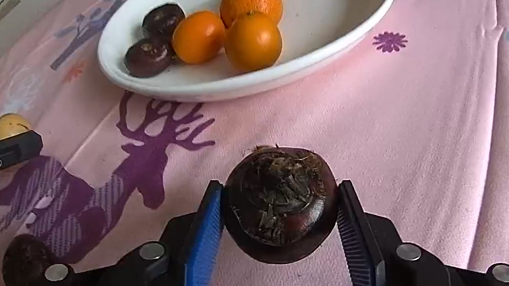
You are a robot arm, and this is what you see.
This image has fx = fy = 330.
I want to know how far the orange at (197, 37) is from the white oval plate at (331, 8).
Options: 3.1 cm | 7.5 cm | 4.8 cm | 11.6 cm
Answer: 11.6 cm
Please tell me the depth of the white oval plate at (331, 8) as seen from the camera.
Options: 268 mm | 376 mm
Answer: 268 mm
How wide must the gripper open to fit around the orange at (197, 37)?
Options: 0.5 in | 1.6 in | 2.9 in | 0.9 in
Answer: 1.6 in
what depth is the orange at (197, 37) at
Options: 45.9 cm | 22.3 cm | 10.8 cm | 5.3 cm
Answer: 22.3 cm
